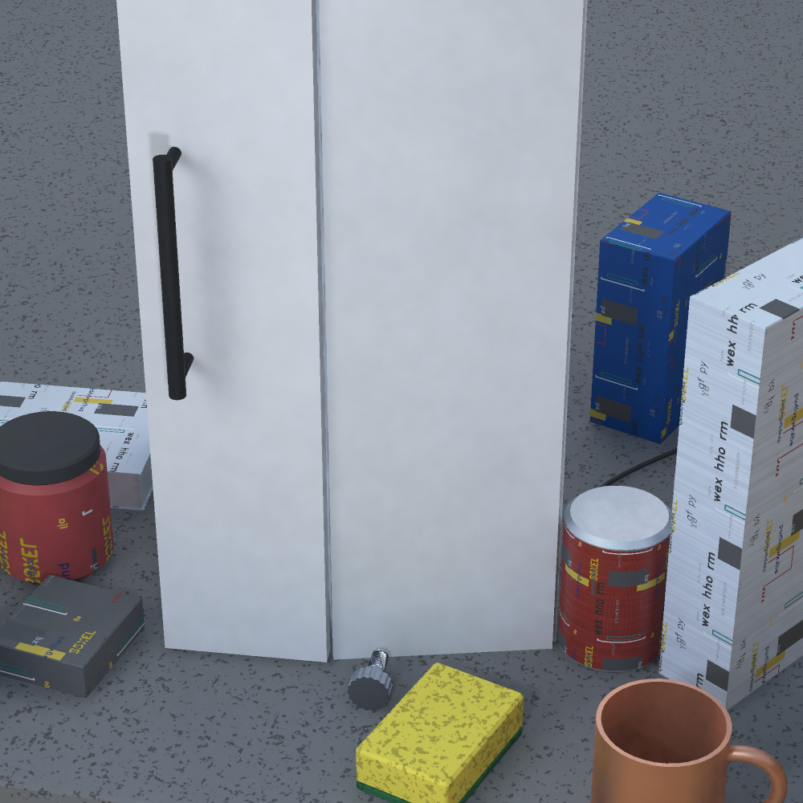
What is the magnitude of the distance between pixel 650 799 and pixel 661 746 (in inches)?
3.23

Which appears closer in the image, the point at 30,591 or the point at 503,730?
the point at 503,730

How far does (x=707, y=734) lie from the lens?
1277 mm

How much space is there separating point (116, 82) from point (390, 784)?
3.961ft

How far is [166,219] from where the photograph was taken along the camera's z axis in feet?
4.005

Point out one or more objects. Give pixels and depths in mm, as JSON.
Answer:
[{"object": "can", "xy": [613, 578], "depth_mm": 1371}, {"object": "box", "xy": [651, 311], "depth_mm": 1611}]

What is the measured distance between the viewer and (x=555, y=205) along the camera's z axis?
1.262 m

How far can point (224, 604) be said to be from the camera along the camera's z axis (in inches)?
55.47

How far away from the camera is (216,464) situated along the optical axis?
4.429 feet

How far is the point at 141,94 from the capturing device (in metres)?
1.220

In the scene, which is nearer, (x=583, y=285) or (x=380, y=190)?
(x=380, y=190)

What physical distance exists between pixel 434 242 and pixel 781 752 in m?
0.404

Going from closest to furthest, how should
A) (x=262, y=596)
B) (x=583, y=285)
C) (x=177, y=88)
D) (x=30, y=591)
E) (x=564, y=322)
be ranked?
(x=177, y=88), (x=564, y=322), (x=262, y=596), (x=30, y=591), (x=583, y=285)

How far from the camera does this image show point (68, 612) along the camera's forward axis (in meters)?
1.431

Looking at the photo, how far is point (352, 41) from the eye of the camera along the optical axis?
1196 mm

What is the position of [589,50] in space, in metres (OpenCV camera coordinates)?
(0.215, -0.403, 2.381)

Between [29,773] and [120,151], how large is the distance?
957mm

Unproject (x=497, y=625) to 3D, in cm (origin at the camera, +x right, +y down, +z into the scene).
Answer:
(6.6, 15.4, 142.6)
